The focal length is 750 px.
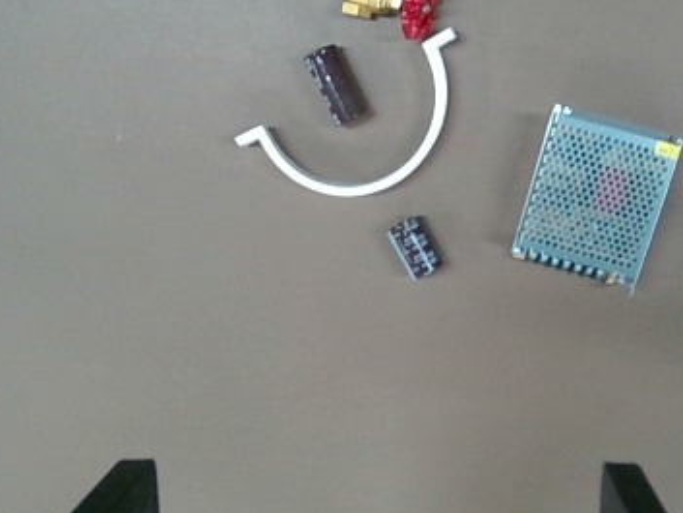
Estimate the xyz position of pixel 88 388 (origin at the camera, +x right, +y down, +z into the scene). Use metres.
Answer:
(-0.233, 0.121, 0.732)

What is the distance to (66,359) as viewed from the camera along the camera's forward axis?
729 mm

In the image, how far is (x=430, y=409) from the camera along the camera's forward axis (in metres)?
0.671

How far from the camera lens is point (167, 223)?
679 mm

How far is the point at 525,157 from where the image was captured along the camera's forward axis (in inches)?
23.77

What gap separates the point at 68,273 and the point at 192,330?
4.86 inches

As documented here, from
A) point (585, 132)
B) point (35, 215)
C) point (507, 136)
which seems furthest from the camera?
point (35, 215)

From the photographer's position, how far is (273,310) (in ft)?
2.225

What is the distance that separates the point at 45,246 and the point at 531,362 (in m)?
0.446

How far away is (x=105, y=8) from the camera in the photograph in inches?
25.38

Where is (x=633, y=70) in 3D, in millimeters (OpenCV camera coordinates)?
(233, -148, 571)

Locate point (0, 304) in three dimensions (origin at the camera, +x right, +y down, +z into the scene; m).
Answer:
(-0.311, 0.043, 0.729)

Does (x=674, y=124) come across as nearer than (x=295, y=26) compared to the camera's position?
Yes

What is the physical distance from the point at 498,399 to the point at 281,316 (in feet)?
0.673

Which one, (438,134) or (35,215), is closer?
(438,134)

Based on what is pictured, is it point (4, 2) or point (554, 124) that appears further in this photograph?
point (4, 2)

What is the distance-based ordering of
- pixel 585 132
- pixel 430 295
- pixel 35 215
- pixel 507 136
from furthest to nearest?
pixel 35 215 → pixel 430 295 → pixel 507 136 → pixel 585 132

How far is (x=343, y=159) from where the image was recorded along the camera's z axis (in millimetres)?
635

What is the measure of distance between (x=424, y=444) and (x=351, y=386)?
0.278 feet

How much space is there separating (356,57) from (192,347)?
29.9 cm

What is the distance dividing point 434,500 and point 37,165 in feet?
1.526

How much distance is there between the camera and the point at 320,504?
715mm

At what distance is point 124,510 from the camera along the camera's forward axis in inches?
5.61
